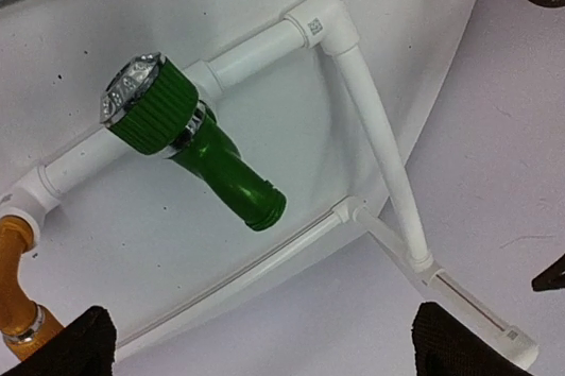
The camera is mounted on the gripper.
To slide the green faucet at 192,143 until it touches the corner elbow at 320,19, which way, left or right, must the green faucet at 192,143 be pushed as seen in the image?
right
Suppose the image is a map with north at the bottom. Is the green faucet at 192,143 north of the corner elbow at 320,19?
yes
Moving straight at a fixed speed, which of the green faucet at 192,143 or the corner elbow at 320,19 would take the camera more seconds to touch?
the corner elbow
Turning the photo upside down by flipping it top to bottom, on which side would the green faucet at 192,143 appear, right or left?
left
If the green faucet at 192,143 and the corner elbow at 320,19 were lined up directly in front of the lens without changing how far each is from it, which would be at least partly hidden, the corner elbow at 320,19 or the green faucet at 192,143?
the corner elbow
